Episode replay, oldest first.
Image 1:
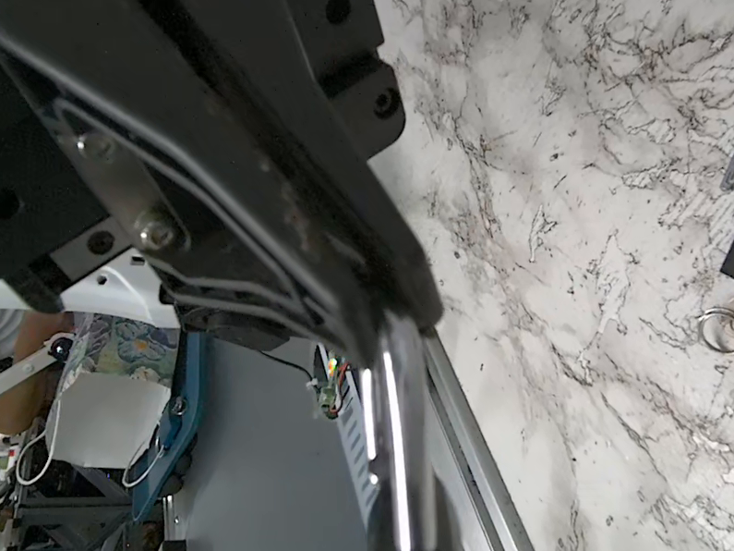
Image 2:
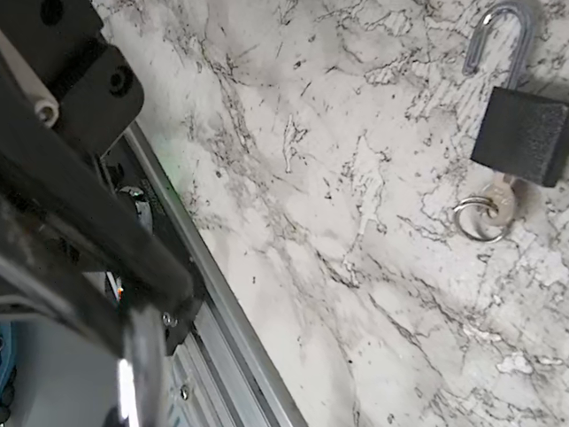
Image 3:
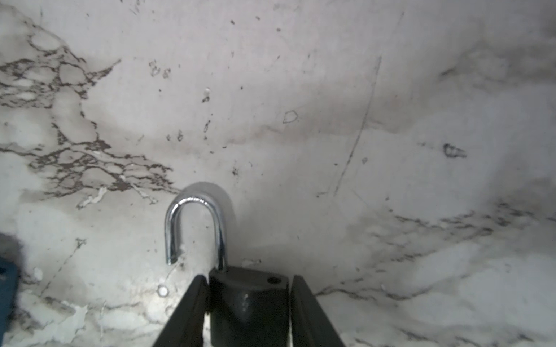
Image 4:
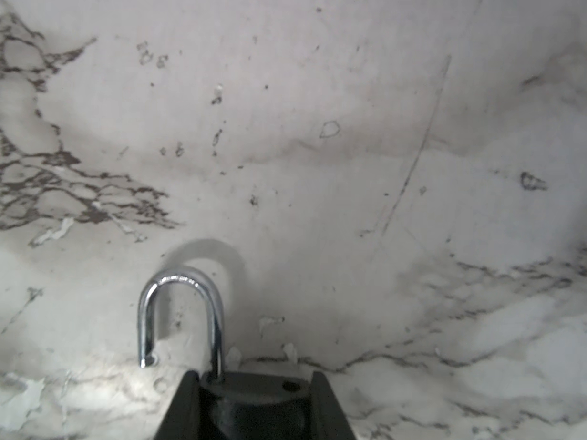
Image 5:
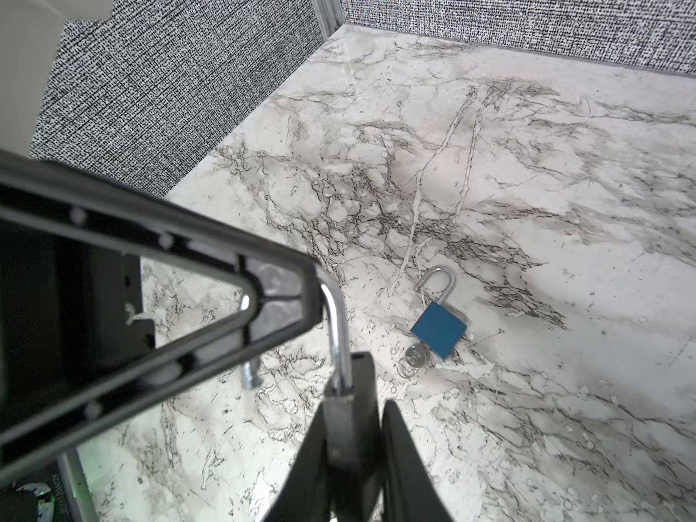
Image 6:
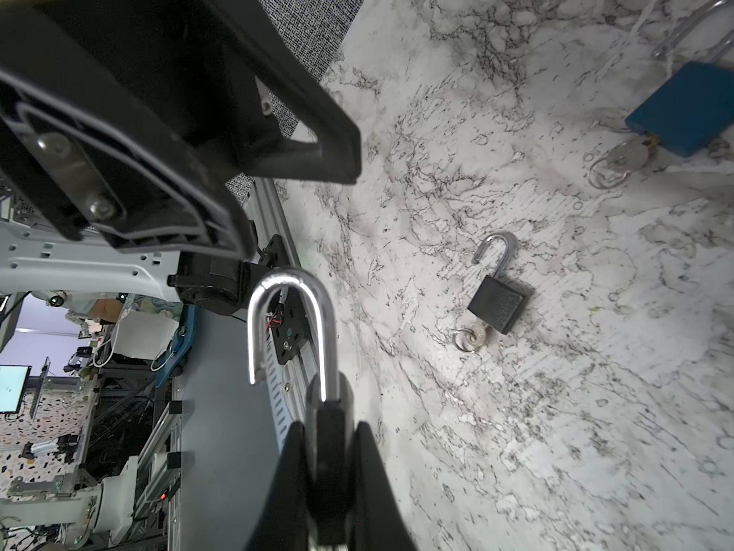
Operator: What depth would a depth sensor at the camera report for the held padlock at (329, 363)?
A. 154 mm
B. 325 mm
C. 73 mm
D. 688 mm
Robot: C
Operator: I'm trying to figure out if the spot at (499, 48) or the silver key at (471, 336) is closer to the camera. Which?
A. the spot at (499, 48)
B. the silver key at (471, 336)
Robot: B
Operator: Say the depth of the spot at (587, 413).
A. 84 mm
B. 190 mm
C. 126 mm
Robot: B
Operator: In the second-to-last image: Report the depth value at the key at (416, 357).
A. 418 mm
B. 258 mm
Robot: B
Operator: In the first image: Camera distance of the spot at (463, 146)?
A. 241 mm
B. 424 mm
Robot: B
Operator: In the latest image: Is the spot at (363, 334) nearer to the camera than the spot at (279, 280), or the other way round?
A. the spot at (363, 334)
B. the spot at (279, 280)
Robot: B
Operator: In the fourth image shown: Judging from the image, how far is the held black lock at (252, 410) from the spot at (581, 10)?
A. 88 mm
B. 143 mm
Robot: B
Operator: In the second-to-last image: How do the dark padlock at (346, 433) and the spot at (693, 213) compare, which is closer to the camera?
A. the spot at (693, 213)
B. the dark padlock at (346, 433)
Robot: B
